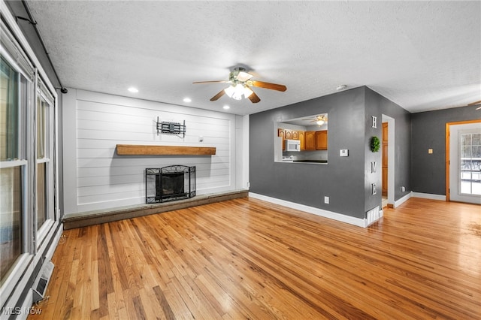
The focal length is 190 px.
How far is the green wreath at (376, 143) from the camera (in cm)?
349.6
